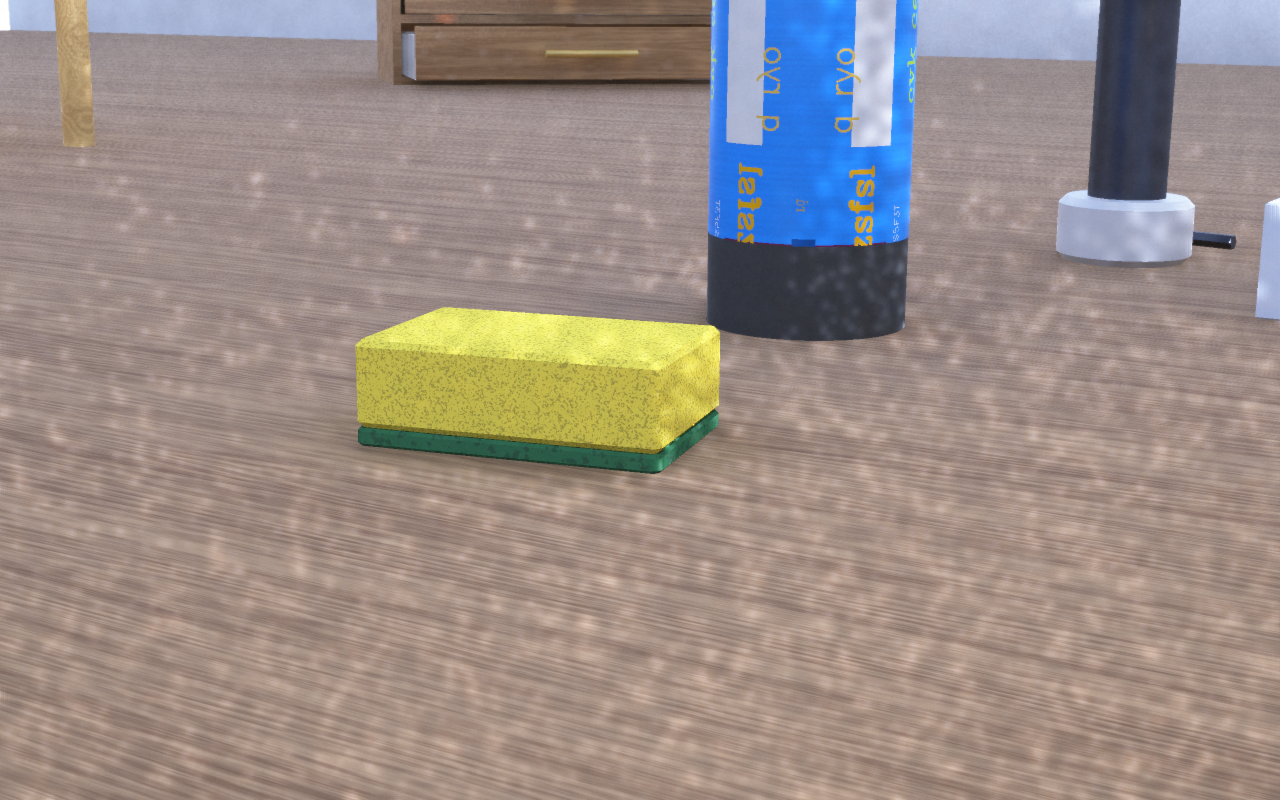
Measured in 3D, the distance from the sponge at (540, 388) to the surface at (122, 614) is 0.167 metres.
Of the surface at (122, 614) and the sponge at (540, 388), the camera is closer to the surface at (122, 614).
Along the optical axis, the surface at (905, 196) is offset behind the surface at (410, 495) by 0.244 metres.
From the camera's viewpoint, the farther of the surface at (649, 430) and the surface at (730, 123) is the surface at (730, 123).
